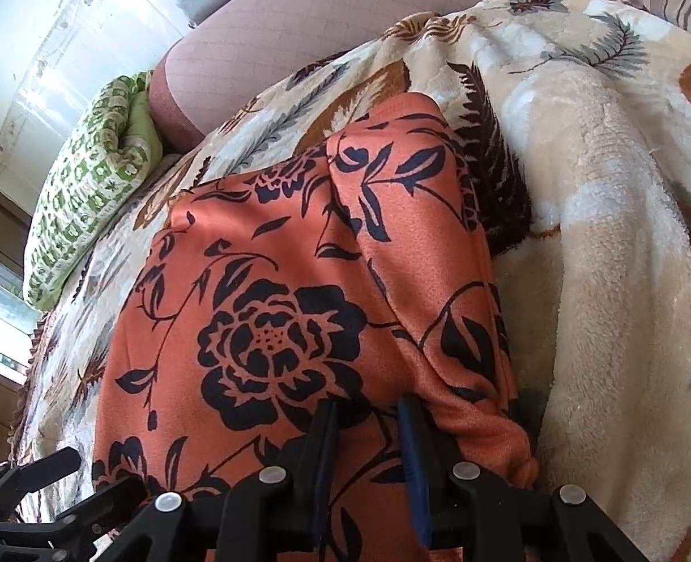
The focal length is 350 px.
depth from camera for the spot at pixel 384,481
3.8 in.

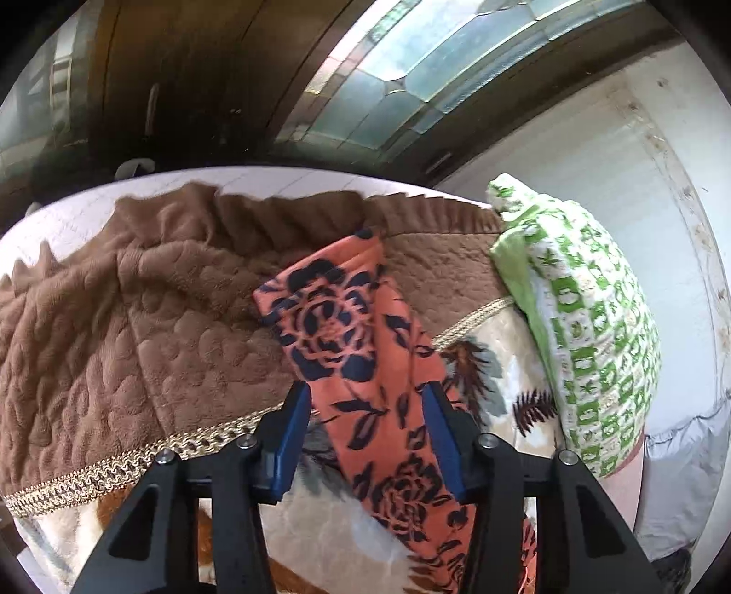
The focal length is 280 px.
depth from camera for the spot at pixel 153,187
5.1 in.

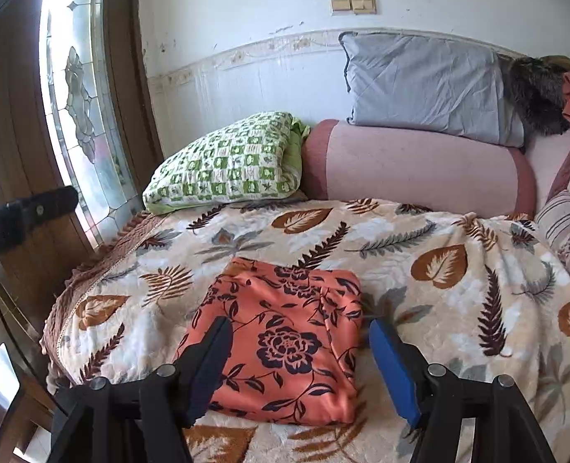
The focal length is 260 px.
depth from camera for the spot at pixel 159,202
29.4 in.

